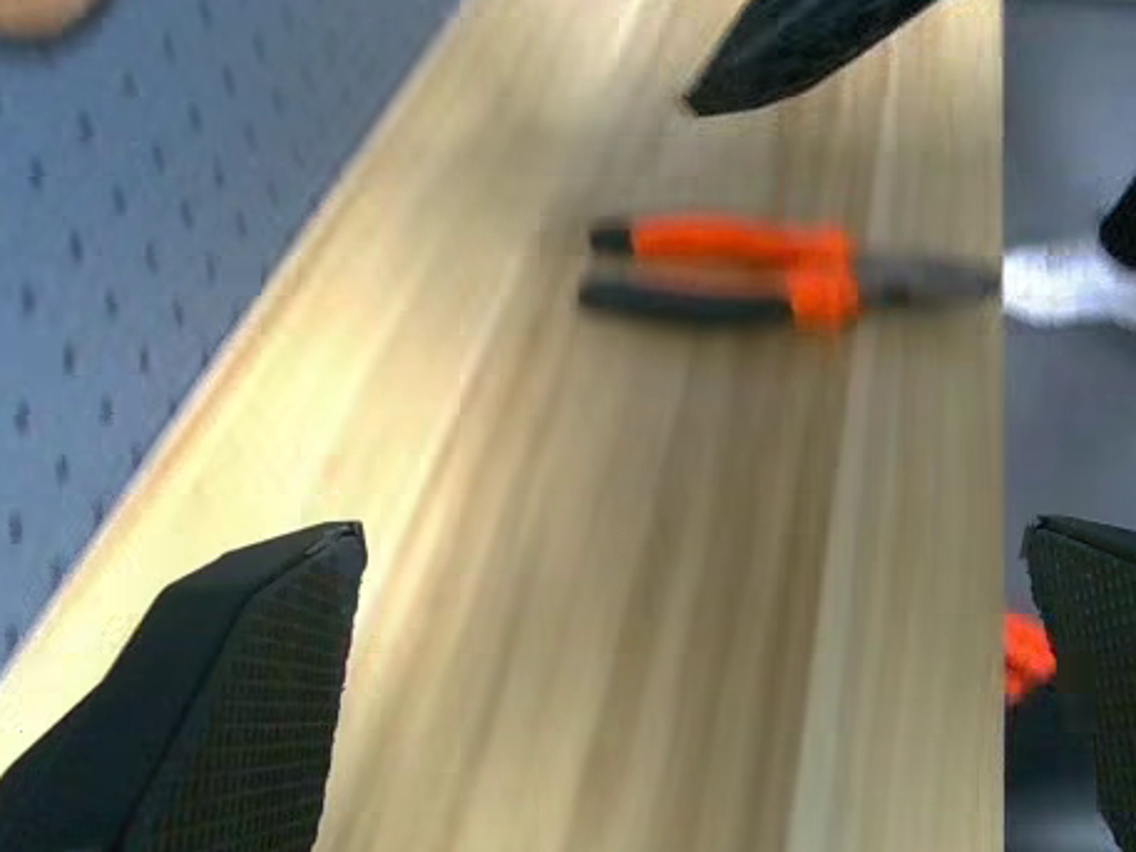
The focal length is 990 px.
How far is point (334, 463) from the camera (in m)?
0.352
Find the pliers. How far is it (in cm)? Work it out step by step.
Position in the image: (709, 269)
Edges: (598, 265), (998, 284)
Size in pixels = sqrt((998 - 598)**2 + (284 - 265)**2) = 400 px
Real size ~ 15.9 cm
Depth = focal length * real size / size in pixels = 990 * 15.9 / 400 = 39.4 cm
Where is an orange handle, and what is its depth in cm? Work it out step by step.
Position in the image: (672, 237)
Edges: (632, 238), (853, 246)
Size in pixels = sqrt((853 - 632)**2 + (246 - 238)**2) = 221 px
Real size ~ 8.5 cm
Depth = focal length * real size / size in pixels = 990 * 8.5 / 221 = 38.1 cm
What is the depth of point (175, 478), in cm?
34.3
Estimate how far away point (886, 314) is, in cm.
39.0
